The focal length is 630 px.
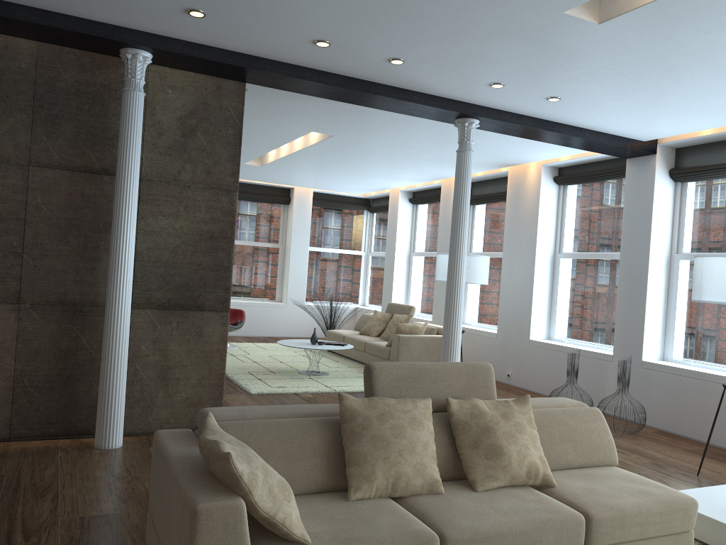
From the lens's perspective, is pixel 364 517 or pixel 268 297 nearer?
pixel 364 517

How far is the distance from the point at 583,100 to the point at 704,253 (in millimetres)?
2431

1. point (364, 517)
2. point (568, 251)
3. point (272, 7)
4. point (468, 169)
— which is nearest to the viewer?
point (364, 517)

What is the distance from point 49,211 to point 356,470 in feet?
10.5

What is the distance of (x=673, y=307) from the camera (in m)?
6.81

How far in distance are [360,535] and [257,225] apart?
10588mm

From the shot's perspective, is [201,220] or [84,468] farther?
[201,220]

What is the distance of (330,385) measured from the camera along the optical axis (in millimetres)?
7563

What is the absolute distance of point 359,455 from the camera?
2.85 meters

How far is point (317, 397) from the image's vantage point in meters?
6.93

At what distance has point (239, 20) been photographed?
4127mm

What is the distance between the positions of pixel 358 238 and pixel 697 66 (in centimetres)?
958

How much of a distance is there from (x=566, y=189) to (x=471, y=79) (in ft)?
12.9

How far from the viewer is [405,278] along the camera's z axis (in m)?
12.0

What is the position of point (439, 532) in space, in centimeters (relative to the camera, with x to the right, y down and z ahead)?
(31, 106, 257)

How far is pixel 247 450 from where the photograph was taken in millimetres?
2425

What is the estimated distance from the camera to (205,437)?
2421 millimetres

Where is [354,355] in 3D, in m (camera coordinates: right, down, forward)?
(-0.13, 1.28, 9.75)

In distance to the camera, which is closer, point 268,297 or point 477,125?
point 477,125

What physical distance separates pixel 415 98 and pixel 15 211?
327 centimetres

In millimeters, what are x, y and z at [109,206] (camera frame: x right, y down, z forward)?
(-1932, -505, 4792)

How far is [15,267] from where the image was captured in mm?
4533

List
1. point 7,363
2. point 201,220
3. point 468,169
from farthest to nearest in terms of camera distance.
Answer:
point 468,169 → point 201,220 → point 7,363
